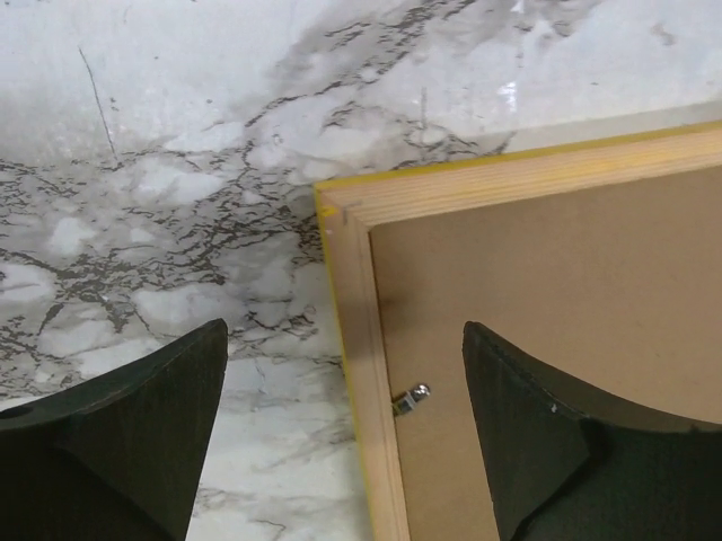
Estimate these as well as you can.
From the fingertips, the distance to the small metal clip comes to 59 millimetres.
